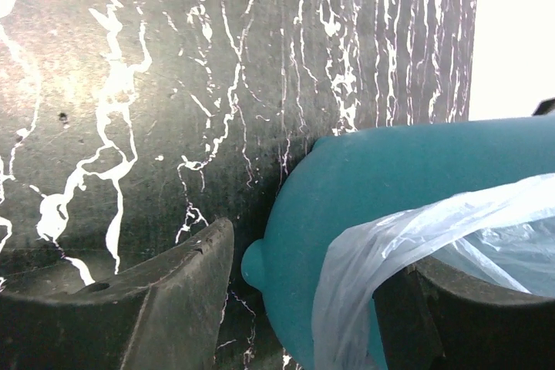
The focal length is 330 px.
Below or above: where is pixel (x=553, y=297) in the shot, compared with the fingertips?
In the shot, pixel (x=553, y=297) is below the fingertips.
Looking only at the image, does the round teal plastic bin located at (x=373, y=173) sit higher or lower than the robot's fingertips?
The round teal plastic bin located at (x=373, y=173) is higher in the image.
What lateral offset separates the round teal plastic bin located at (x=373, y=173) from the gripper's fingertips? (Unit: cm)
It comes to 4 centimetres right.
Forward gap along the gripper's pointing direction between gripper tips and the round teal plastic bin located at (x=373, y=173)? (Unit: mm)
The round teal plastic bin located at (x=373, y=173) is 37 millimetres ahead.
